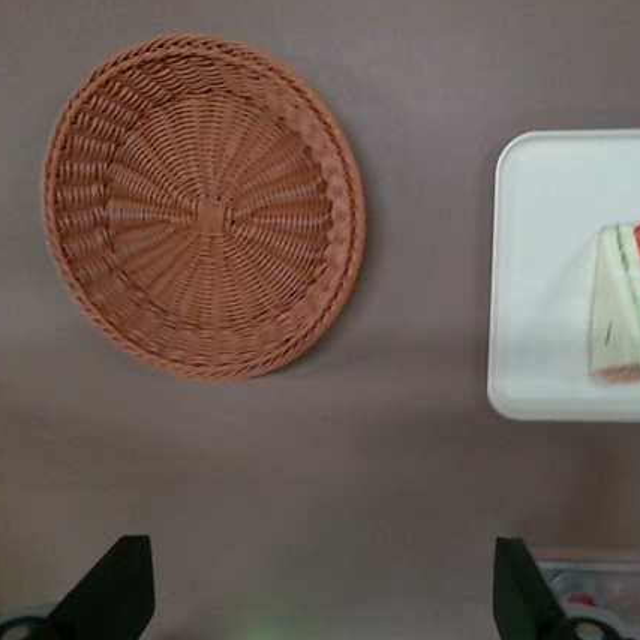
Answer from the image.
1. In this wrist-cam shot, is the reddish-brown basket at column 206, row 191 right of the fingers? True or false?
false
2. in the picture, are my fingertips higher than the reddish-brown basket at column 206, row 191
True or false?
false
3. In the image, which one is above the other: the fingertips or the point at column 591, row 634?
the fingertips
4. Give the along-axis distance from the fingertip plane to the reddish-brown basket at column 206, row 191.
40.1 cm
